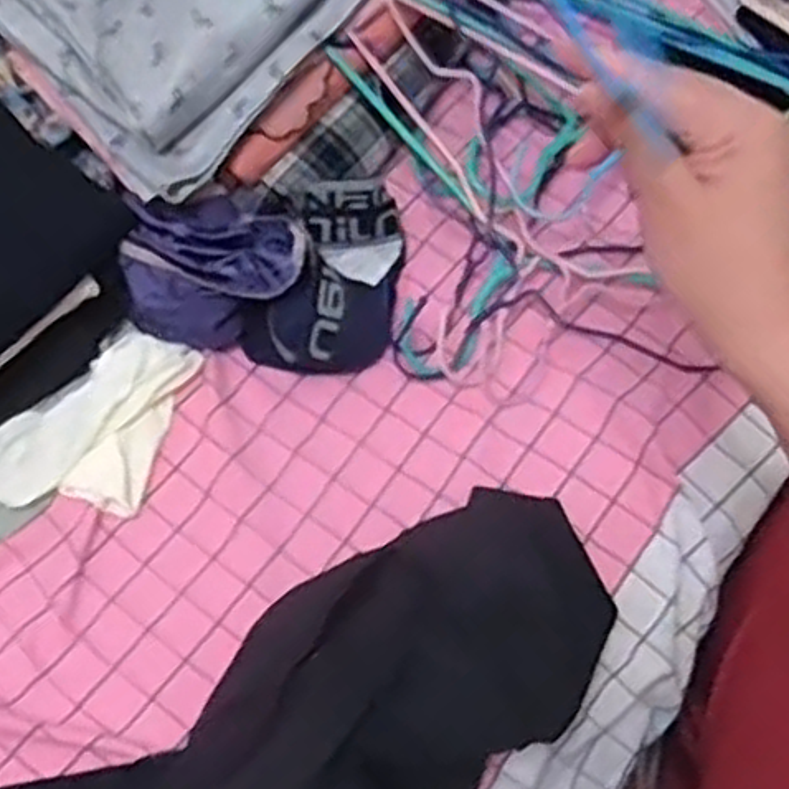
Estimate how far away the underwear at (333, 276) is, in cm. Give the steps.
Edges: (323, 185), (323, 376)
Physical span ≈ 13.1 cm
Span in pixels = 376 - 185 = 191 px
Focal length ≈ 1040 px
Distance = focal length * physical span / span in pixels = 1040 * 13.1 / 191 = 71.3 cm
